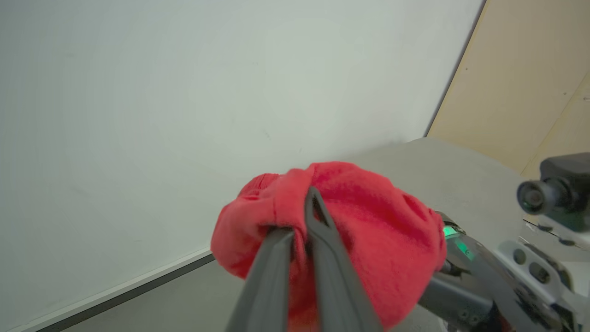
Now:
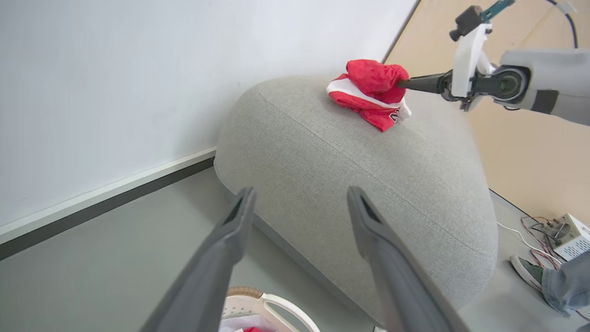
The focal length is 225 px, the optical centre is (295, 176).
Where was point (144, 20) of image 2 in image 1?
[231, 167]
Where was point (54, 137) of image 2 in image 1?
[184, 231]
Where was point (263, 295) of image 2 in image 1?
out of view
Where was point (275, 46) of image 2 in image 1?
[314, 153]
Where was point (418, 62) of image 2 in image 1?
[465, 126]
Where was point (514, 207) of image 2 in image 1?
out of view
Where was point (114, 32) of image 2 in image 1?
[216, 177]
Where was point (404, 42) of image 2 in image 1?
[446, 111]
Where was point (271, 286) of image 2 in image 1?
out of view
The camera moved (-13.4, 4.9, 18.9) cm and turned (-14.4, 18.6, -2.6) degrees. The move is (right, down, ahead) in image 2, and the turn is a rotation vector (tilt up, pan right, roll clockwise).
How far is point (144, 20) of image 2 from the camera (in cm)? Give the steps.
In image 1: (231, 167)
Lens distortion: too large to triangulate
Depth by eye: about 31.8 cm
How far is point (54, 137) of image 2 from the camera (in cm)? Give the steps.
In image 1: (184, 231)
Lens distortion: too large to triangulate
Depth by eye: about 31.2 cm
